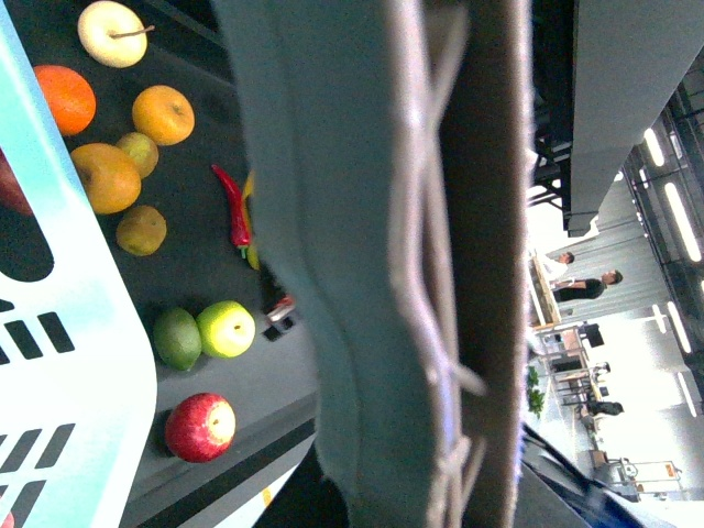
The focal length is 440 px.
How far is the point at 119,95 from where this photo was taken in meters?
0.59

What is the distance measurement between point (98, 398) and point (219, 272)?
464 mm

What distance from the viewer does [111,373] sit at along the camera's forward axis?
8.27 inches

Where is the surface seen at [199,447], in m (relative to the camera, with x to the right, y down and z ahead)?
(-0.172, 0.203, 0.495)

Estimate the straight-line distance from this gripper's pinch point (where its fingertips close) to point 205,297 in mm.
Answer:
568

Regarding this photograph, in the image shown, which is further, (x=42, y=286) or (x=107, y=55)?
(x=107, y=55)

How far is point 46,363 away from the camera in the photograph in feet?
0.72

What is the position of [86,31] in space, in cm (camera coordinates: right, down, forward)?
(-33.1, -29.6, 54.3)

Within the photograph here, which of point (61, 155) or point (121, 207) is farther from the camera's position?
point (121, 207)

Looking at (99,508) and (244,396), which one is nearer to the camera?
(99,508)

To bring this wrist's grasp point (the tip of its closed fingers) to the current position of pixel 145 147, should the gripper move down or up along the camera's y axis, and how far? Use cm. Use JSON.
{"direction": "up", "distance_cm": 17.6}

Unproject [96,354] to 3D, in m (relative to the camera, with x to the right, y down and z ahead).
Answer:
(-0.124, 0.042, 0.212)

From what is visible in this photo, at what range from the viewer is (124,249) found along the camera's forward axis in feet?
1.73

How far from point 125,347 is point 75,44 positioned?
0.53 m

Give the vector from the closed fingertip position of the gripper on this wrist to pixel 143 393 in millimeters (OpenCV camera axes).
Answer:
(-109, 39, 108)

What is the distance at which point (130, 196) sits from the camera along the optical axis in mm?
501

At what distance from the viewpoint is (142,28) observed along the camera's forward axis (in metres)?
0.58

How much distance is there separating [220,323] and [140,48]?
0.39m

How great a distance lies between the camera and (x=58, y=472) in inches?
7.52

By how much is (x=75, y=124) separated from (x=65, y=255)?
361 mm

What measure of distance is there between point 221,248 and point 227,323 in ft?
0.48

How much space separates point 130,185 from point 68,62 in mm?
193

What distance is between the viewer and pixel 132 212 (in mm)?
527

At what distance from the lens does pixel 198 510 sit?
50.3 cm
